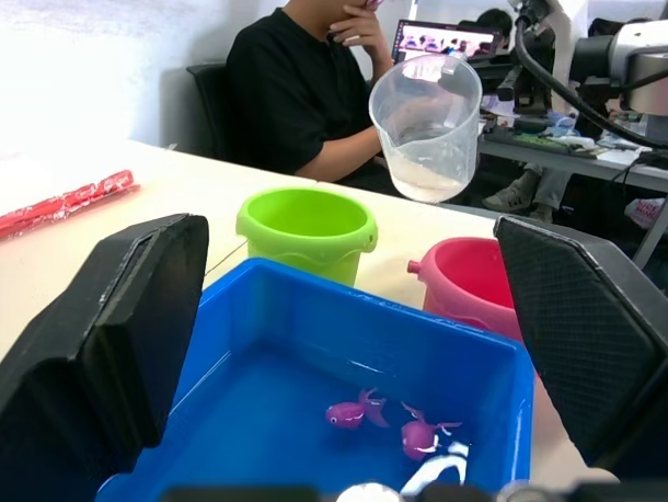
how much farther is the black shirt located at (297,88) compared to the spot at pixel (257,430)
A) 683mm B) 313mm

A)

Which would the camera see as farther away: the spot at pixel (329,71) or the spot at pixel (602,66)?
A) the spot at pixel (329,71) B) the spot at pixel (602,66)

A)

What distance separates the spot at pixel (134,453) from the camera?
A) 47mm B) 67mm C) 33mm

B)

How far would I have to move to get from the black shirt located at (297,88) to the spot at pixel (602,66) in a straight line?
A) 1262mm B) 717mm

B)

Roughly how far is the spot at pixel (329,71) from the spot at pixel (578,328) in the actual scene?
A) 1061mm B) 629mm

A)

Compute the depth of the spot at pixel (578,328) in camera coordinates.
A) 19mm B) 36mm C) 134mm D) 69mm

D)

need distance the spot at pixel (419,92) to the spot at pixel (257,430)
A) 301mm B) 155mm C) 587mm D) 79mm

A)

